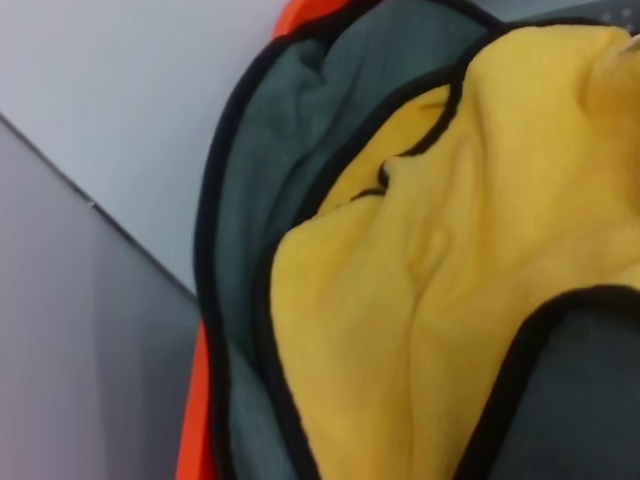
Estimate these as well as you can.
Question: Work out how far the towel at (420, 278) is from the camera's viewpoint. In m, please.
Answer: It's about 0.285 metres away.

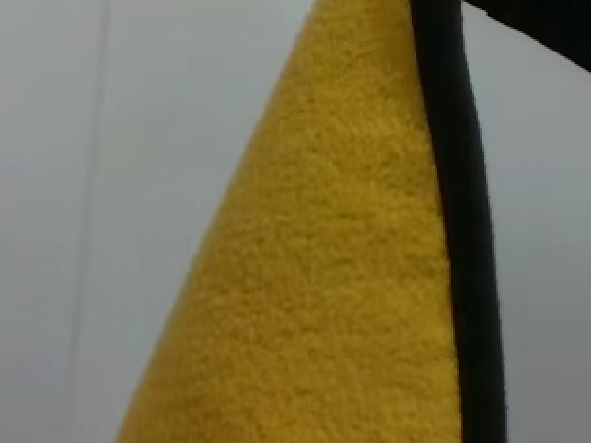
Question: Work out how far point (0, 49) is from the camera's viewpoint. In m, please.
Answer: It's about 0.550 metres away.

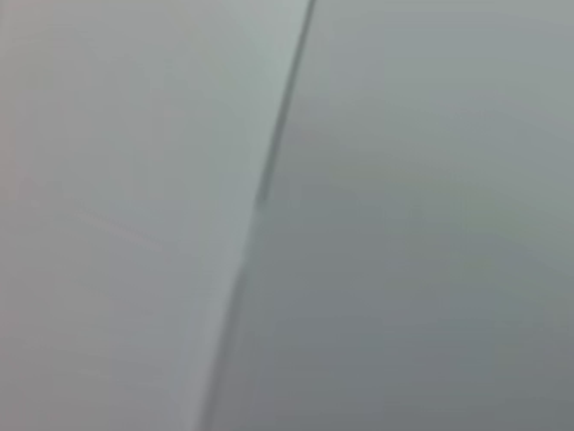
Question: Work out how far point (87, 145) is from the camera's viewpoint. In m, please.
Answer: It's about 0.720 metres away.

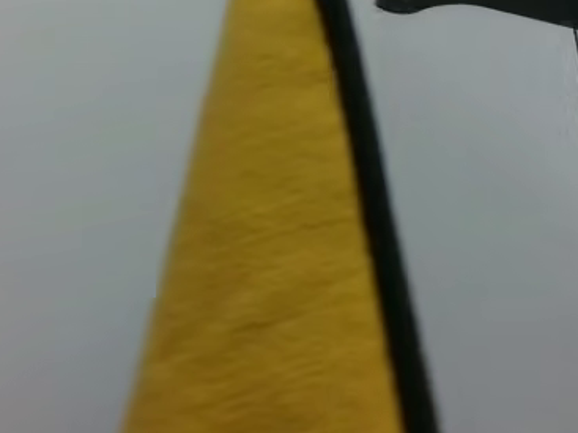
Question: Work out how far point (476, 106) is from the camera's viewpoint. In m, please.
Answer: It's about 0.786 metres away.

